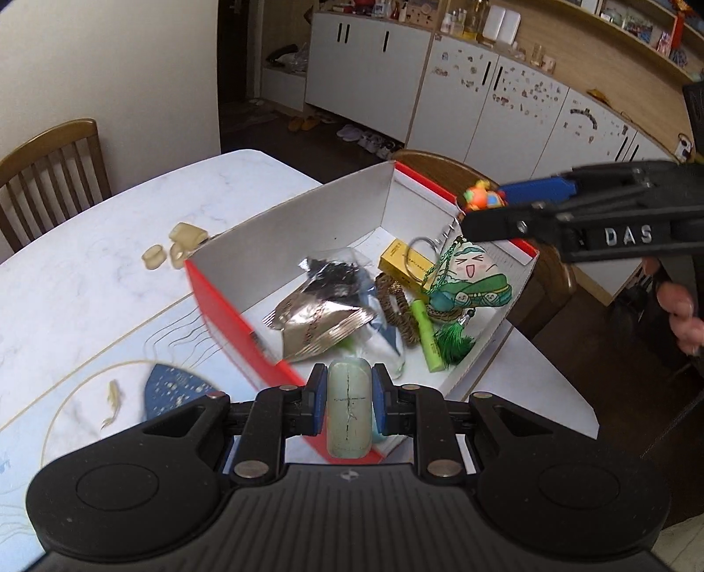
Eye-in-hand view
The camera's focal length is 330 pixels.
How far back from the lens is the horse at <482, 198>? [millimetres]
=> The z-distance from the camera to the horse at <482, 198> is 184 mm.
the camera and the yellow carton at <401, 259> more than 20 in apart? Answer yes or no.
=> no
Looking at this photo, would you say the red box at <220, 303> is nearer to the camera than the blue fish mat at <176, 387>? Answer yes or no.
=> yes
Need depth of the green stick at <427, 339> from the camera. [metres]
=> Relative to the camera, the green stick at <427, 339> sits at a depth of 0.334 m.
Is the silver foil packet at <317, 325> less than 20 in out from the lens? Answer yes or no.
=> yes
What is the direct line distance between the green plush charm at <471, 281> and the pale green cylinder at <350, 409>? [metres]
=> From the green plush charm at <471, 281> to the pale green cylinder at <350, 409> it is 0.206 m.
